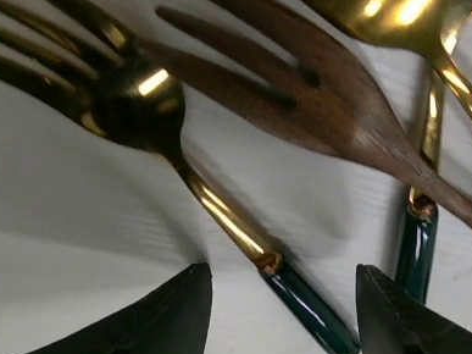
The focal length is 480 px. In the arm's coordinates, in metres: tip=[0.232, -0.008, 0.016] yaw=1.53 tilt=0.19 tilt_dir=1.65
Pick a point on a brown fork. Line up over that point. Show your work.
Brown fork: pixel (332, 119)
Going straight down, the gripper lands at: (279, 273)
Error right in the image ≈ 0.014 m
Error up in the image ≈ 0.060 m
Image right, in the arm's axes = (cos(yaw), sin(yaw)) = (cos(1.53), sin(1.53)) = (0.041, 0.999)
Image up, in the arm's axes = (-sin(yaw), cos(yaw)) = (-0.999, 0.041)
Move = error right × image right + error up × image up = 0.014 × (0.041, 0.999) + 0.060 × (-0.999, 0.041) = (-0.059, 0.016) m
New position = tip + move = (0.232, -0.008) + (-0.059, 0.016) = (0.173, 0.008) m
Distance to move = √((-0.059)² + 0.016²) = 0.061 m
Lined up to begin with (within 0.02 m)? 0.061 ≥ 0.02, so no
